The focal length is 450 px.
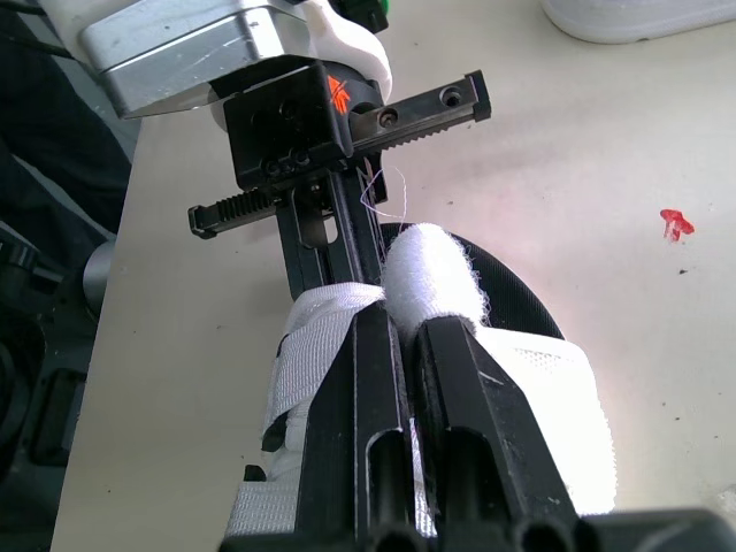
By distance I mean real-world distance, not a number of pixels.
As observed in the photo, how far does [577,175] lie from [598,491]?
13.3cm

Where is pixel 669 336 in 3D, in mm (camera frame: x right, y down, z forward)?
(103, 20, 151)

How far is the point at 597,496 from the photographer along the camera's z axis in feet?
0.325

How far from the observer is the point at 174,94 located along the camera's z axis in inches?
3.37

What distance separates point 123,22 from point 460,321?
0.082 metres

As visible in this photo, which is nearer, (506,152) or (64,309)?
(506,152)

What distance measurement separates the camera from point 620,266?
0.168m

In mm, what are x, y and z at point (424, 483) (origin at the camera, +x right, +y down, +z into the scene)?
(9, 32, 68)

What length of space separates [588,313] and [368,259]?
0.287 feet

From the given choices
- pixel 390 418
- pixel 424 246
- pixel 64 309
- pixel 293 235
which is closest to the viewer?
pixel 390 418

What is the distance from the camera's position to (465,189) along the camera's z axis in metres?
0.191

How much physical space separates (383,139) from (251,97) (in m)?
0.043

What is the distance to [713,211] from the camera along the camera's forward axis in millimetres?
169

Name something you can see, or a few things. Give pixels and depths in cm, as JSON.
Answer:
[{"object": "white strap", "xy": [431, 282], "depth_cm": 8.8}]

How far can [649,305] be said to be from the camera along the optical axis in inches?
6.23

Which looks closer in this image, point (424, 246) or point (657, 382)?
point (424, 246)

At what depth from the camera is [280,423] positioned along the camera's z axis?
100mm

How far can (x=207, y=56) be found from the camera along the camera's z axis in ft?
0.271
